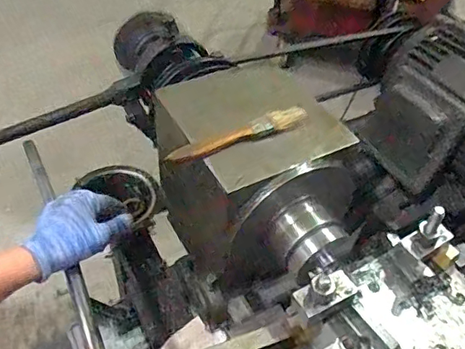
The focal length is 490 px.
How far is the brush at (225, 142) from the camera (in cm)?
47.7
